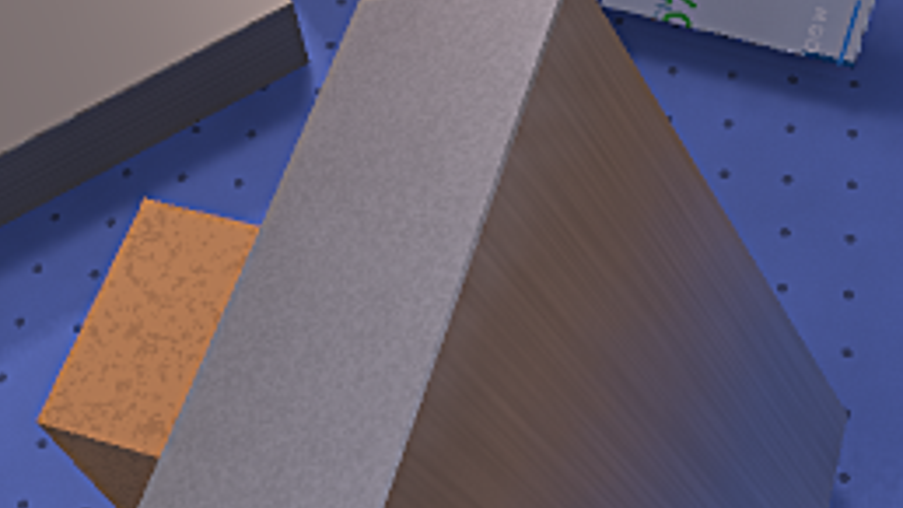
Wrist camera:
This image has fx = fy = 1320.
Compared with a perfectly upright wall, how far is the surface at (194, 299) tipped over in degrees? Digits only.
90
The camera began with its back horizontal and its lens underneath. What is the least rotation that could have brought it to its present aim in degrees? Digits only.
30
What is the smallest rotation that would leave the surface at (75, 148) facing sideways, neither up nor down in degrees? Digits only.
0
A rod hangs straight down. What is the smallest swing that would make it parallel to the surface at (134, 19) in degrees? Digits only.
90
